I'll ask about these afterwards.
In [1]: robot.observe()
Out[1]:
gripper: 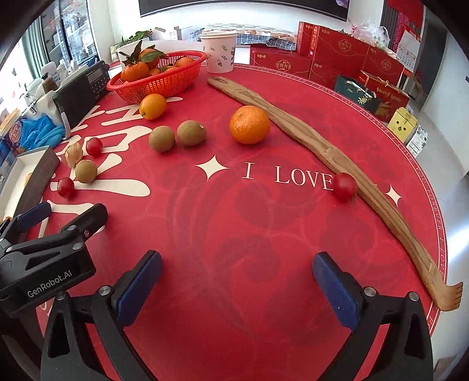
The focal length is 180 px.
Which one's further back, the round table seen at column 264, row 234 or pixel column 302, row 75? Between the round table seen at column 264, row 234 and pixel column 302, row 75, the object deeper in the scene is pixel column 302, row 75.
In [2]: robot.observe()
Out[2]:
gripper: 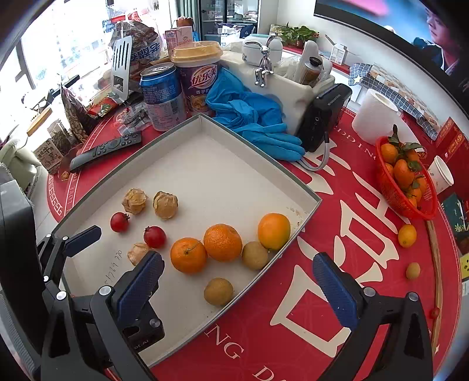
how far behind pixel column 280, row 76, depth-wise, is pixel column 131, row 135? How much farther pixel column 131, row 135 is than pixel column 280, row 76 from the camera: 60 millimeters.
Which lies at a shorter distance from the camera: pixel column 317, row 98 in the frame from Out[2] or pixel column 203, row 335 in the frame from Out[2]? Of the two, pixel column 317, row 98 in the frame from Out[2] and pixel column 203, row 335 in the frame from Out[2], the one nearest the camera is pixel column 203, row 335 in the frame from Out[2].
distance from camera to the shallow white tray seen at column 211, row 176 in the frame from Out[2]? Seen from the camera, the shallow white tray seen at column 211, row 176 in the frame from Out[2] lies at a depth of 226 millimeters.
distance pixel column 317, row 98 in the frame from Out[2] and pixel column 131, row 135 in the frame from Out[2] Pixel column 317, row 98 in the frame from Out[2] and pixel column 131, row 135 in the frame from Out[2] sit about 294 millimeters from each other.
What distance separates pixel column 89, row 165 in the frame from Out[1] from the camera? Seen from the camera, pixel column 89, row 165 in the frame from Out[1] lies at a depth of 132 millimeters.
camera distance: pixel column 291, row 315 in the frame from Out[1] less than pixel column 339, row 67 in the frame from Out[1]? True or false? True.
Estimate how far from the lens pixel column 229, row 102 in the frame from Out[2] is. The depth of pixel column 229, row 102 in the frame from Out[2] is 239 millimeters.
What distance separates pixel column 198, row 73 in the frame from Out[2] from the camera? The estimated depth of pixel column 198, row 73 in the frame from Out[2] from the camera is 215 millimeters.
